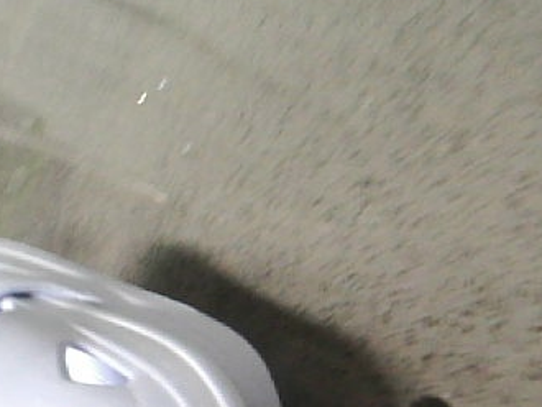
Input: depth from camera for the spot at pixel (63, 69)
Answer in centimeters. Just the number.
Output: 73.5
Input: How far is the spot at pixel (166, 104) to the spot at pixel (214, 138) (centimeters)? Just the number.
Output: 8.4
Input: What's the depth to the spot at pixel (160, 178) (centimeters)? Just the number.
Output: 46.6
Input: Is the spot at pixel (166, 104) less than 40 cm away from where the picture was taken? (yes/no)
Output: No
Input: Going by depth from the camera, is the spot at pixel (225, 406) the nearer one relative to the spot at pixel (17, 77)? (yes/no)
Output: Yes
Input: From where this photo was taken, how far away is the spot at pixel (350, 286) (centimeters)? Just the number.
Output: 29.0
